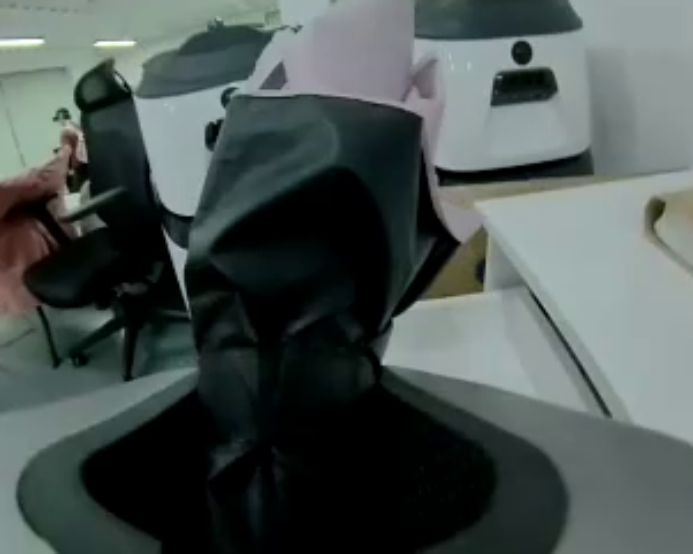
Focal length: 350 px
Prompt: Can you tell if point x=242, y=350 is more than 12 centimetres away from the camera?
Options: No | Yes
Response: No

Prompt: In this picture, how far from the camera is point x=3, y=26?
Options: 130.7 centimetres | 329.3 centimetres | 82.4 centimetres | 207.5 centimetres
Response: 207.5 centimetres

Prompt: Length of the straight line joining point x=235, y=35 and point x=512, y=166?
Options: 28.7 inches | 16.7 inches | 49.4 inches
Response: 28.7 inches

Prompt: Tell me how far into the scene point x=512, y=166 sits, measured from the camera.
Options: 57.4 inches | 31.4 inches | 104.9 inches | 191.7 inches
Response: 31.4 inches

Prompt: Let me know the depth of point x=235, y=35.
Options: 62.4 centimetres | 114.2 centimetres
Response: 62.4 centimetres

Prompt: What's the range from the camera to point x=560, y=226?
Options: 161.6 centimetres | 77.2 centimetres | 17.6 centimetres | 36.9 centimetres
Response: 36.9 centimetres

